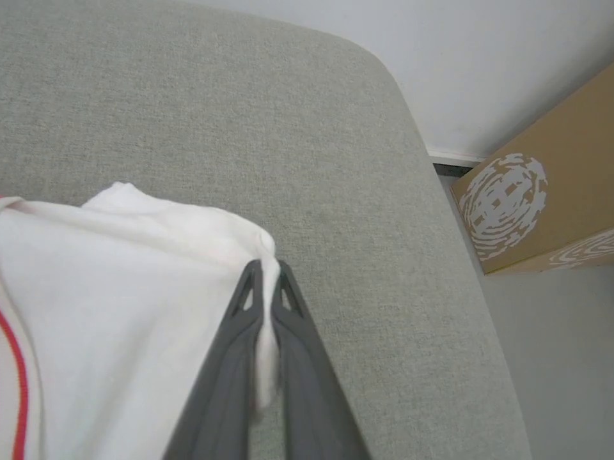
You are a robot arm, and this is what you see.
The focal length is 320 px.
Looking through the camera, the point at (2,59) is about 7.2 inches away.
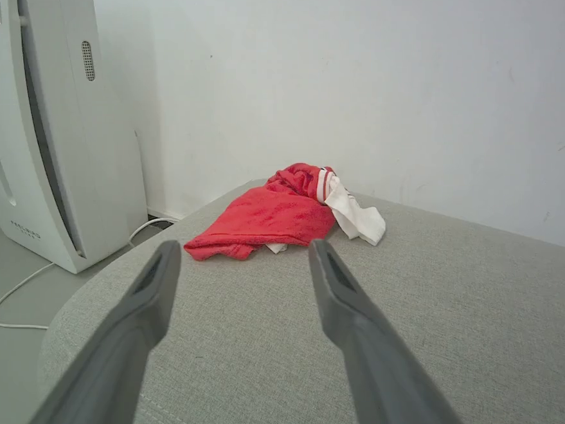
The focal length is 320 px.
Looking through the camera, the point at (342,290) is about 3.3 inches away.
